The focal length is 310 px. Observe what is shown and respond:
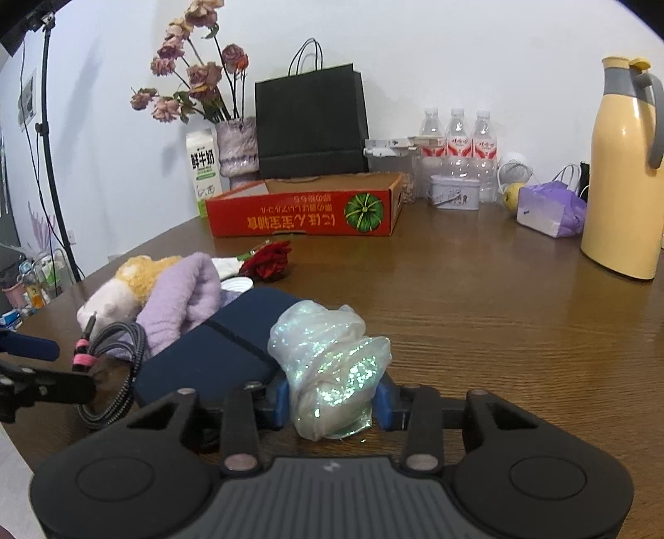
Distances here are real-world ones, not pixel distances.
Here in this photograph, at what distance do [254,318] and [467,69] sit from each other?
0.743 metres

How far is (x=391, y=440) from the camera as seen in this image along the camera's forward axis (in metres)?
0.139

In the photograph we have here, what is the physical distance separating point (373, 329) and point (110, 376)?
23.0 cm

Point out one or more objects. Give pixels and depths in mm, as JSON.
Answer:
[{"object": "dark blue zip pouch", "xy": [216, 353], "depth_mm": 175}, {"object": "wooden counter", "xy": [498, 324], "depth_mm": 231}, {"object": "open red cardboard box", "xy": [307, 216], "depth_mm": 464}]

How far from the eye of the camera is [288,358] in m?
0.125

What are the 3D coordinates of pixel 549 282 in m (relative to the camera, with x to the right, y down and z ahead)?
(0.243, -0.019, 0.284)

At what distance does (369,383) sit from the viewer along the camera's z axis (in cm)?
11.6

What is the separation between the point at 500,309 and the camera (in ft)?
0.815

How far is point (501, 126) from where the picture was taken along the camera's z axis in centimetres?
57.3

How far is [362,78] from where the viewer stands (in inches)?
24.16

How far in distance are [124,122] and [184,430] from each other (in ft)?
4.212

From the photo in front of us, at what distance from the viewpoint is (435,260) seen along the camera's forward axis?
357 millimetres

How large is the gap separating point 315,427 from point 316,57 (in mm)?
831

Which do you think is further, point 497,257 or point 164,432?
point 497,257

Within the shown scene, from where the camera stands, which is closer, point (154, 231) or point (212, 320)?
point (212, 320)

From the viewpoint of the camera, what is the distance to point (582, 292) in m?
0.259

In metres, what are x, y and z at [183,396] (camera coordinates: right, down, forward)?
(-0.046, 0.030, 0.083)

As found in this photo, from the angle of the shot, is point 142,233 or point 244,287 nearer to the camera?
point 244,287
